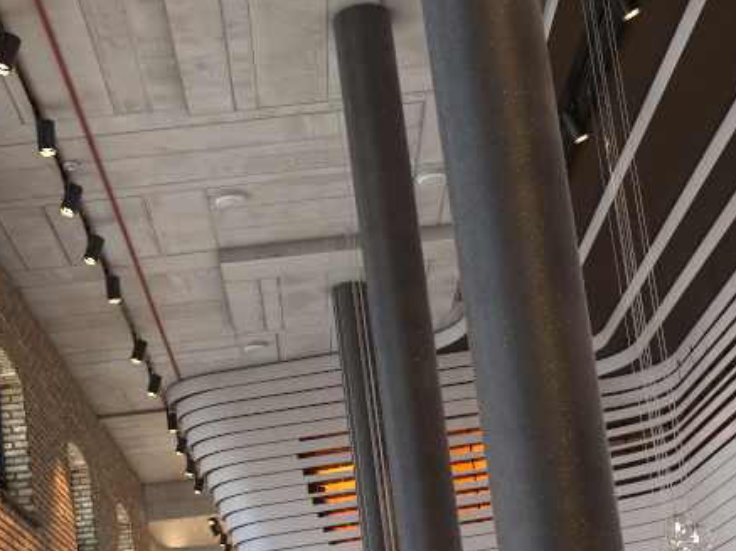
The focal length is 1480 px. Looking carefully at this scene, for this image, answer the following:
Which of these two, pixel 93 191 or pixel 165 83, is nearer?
pixel 165 83

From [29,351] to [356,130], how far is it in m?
6.10

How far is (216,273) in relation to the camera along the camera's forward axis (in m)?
14.5

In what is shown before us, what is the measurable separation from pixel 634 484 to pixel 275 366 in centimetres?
441

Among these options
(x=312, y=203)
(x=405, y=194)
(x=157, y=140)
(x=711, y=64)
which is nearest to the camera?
(x=405, y=194)

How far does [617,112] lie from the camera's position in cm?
1162

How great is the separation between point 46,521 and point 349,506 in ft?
14.0

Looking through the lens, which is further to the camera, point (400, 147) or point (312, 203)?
point (312, 203)

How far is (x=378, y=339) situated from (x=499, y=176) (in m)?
4.59

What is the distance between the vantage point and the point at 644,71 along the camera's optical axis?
11020mm

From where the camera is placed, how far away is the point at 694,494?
15.5 meters

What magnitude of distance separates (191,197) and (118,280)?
5.34 feet

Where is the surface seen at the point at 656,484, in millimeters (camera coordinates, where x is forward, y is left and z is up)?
(16343, -3199, -2305)

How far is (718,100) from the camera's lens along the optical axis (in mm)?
11204

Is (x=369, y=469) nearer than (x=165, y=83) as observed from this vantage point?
No

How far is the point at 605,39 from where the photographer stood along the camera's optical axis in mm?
10776

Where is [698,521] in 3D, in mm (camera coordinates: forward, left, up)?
(15466, -3484, -2577)

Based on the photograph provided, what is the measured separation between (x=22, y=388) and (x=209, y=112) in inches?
166

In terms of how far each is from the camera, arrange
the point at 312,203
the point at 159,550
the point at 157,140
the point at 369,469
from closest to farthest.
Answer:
1. the point at 157,140
2. the point at 312,203
3. the point at 369,469
4. the point at 159,550

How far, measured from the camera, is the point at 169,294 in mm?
14869

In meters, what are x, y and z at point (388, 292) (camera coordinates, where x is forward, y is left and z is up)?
(9.12, -0.12, -0.11)

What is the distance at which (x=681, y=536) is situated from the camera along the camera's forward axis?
8168 mm

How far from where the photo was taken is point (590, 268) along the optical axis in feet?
47.8
